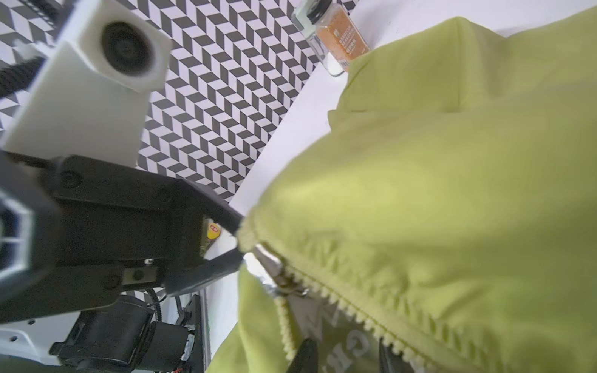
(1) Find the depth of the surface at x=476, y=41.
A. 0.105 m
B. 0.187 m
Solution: B
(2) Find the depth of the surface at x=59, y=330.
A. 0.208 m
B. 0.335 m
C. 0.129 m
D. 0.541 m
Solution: B
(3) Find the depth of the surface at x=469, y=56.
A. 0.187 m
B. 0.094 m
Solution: A
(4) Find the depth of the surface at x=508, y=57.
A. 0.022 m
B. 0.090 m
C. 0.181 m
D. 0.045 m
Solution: C
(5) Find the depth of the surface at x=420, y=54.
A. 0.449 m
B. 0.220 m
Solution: B
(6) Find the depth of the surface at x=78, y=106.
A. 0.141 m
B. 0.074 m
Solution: A
